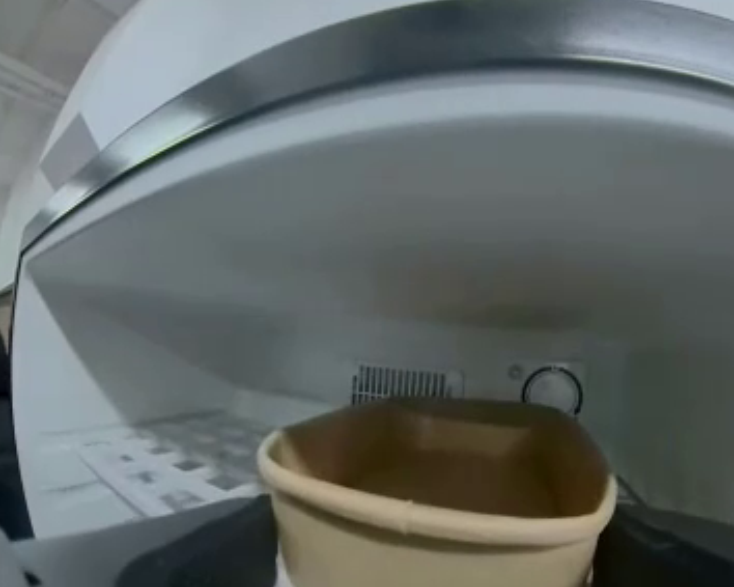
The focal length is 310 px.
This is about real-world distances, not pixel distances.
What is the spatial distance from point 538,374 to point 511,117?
20.0 cm

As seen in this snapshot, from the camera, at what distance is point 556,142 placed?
44 millimetres

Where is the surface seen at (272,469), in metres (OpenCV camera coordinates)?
(-0.024, 0.041, 0.068)

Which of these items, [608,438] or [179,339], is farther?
[179,339]

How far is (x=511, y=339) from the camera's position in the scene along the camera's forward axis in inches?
8.20

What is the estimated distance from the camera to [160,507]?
0.116 meters

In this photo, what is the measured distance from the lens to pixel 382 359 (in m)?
0.254

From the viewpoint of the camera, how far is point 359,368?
0.262 meters

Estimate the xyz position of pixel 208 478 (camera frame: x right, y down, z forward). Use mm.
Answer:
(-93, 97, 151)

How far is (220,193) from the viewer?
0.082 meters

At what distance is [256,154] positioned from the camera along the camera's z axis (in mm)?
65

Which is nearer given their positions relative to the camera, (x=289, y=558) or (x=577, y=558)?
(x=577, y=558)

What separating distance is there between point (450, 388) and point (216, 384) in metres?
0.225

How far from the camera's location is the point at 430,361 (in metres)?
0.235

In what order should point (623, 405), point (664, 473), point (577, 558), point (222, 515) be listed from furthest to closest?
point (623, 405), point (664, 473), point (222, 515), point (577, 558)

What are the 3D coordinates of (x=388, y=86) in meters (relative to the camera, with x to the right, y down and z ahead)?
(0.002, -0.035, 0.051)

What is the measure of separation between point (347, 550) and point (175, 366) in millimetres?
259

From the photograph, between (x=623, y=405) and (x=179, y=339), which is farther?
(x=179, y=339)

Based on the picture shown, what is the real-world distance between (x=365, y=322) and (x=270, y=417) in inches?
5.36

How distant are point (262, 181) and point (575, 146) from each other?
0.065 meters

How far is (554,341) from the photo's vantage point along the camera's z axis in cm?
19.3

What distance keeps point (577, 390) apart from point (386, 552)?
19.3 centimetres

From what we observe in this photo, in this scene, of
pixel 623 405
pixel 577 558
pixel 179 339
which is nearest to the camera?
pixel 577 558
